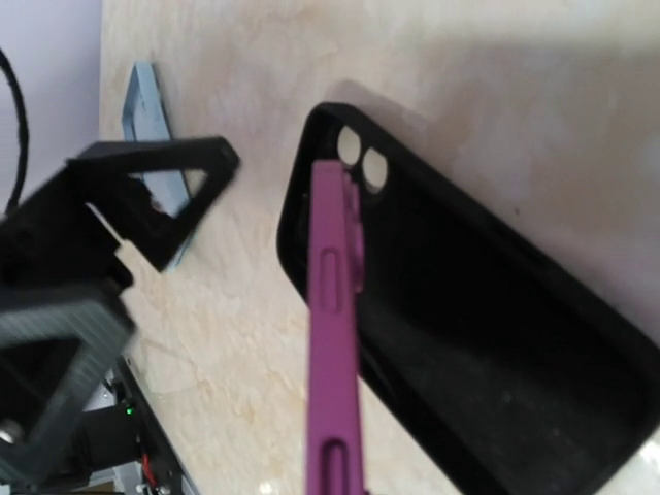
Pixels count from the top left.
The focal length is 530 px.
[request] In three-dimensional space, how far apart are the spot at pixel (32, 179) and the spot at pixel (301, 338)? Tell me briefly.
[reply] approx 491 mm
[request] Is the spot at pixel (355, 267) at a shallower depth than the spot at pixel (557, 370)? Yes or no?
[reply] Yes
[request] How far into the scene is the spot at pixel (301, 338), counting from the camera? Tell me briefly.
[reply] 239 mm.
[request] Any idea how far the spot at pixel (355, 267) is from the spot at pixel (332, 364)? Tell me briefly.
[reply] ~30 mm
